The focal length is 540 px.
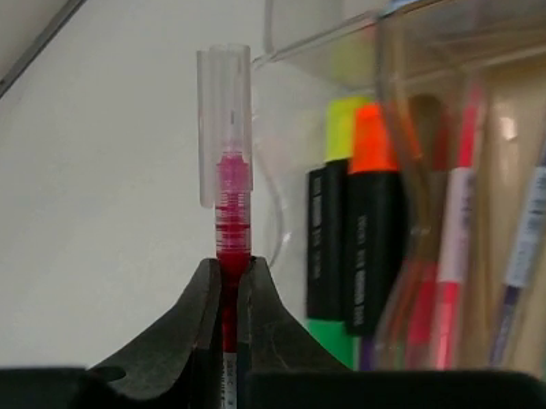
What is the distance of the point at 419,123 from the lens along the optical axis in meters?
0.232

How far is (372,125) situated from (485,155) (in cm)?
5.0

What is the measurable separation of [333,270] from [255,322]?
0.161 metres

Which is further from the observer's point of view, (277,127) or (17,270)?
(17,270)

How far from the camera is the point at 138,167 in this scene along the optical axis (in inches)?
17.23

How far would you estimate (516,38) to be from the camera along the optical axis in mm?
222

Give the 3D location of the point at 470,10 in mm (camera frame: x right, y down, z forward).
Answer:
(73, -72, 201)

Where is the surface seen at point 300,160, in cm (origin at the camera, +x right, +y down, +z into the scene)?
(1.6, -2.6, 31.8)

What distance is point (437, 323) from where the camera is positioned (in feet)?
0.678

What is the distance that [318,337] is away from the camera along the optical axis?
256mm

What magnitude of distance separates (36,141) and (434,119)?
486 mm

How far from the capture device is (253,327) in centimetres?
9.4

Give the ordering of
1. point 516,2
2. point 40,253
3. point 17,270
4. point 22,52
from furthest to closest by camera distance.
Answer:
point 22,52 > point 17,270 > point 40,253 > point 516,2

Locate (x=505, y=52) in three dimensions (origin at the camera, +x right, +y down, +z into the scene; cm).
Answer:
(9.9, -6.5, 23.1)

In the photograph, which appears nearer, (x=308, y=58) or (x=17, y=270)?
(x=308, y=58)

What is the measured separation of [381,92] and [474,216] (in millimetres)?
65

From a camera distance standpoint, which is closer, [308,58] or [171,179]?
[308,58]

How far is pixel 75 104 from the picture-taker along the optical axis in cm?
53.3

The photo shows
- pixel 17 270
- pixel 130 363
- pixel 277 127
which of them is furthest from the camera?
pixel 17 270

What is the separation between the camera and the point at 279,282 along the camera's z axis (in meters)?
0.316

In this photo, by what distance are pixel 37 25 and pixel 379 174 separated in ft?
1.719

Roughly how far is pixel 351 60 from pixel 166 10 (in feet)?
0.800

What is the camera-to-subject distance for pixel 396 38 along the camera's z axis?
207mm
